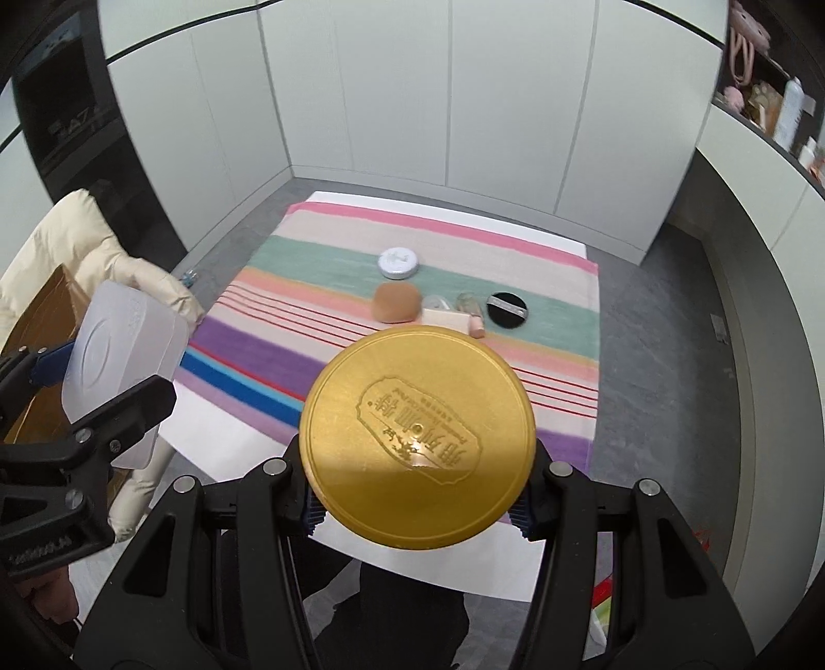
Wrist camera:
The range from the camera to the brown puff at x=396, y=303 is 41.2 centimeters.
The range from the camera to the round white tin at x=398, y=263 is 45.3 centimeters.
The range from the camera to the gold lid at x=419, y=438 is 7.2 centimeters.
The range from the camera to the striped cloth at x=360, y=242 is 50.7 centimeters.
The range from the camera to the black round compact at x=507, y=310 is 40.2 centimeters.
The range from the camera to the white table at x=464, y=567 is 24.4 centimeters.
